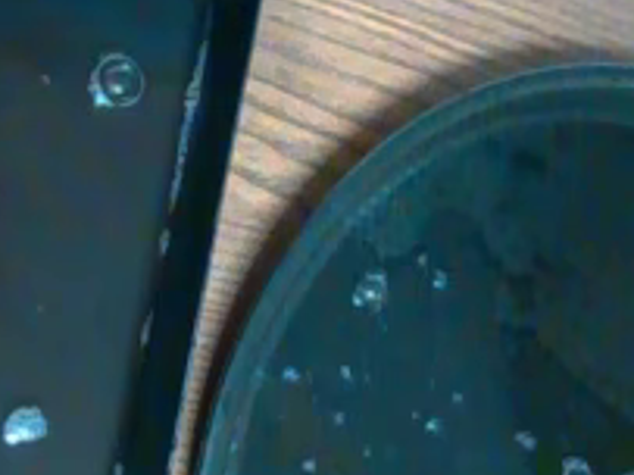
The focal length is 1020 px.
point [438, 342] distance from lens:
16 inches
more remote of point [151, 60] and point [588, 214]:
point [588, 214]
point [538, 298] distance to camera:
16 inches
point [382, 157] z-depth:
15 inches
